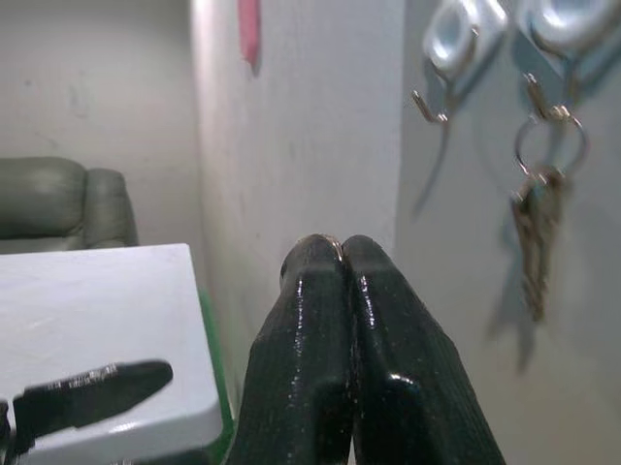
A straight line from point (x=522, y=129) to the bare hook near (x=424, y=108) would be 7.1 cm long.
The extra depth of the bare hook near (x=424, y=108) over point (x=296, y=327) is 14.7 cm.
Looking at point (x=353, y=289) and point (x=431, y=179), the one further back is point (x=431, y=179).
